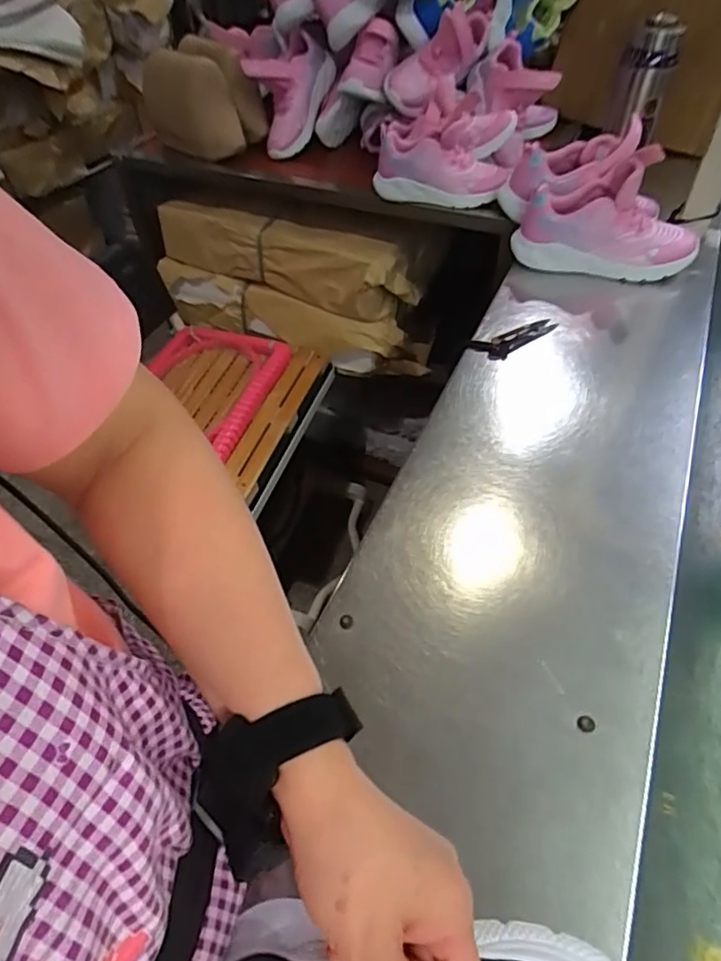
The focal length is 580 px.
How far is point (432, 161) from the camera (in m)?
0.859
